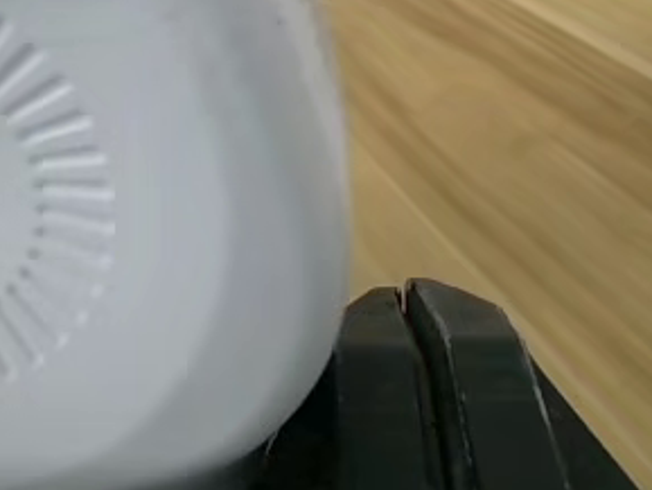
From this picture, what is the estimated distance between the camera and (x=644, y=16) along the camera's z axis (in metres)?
0.53

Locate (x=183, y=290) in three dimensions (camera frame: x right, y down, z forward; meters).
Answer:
(-0.009, 0.003, 0.059)

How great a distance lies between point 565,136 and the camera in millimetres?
502

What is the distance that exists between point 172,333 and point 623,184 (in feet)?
1.43

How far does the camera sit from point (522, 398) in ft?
0.23

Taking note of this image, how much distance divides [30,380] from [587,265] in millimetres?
406

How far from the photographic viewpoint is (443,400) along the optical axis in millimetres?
70

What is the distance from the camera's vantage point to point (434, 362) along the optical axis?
74 millimetres

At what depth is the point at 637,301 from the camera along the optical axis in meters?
0.41

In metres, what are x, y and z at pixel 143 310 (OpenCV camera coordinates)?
(-0.012, 0.004, 0.060)

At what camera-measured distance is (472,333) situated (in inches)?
2.94

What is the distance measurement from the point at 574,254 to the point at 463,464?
0.40 meters

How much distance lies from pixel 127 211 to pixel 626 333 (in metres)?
0.38

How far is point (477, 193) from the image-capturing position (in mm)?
509

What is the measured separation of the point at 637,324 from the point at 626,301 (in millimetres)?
14

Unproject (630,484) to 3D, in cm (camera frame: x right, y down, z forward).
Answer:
(2.3, 1.8, 6.6)

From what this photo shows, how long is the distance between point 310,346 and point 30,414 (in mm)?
20

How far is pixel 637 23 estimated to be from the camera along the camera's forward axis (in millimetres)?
530
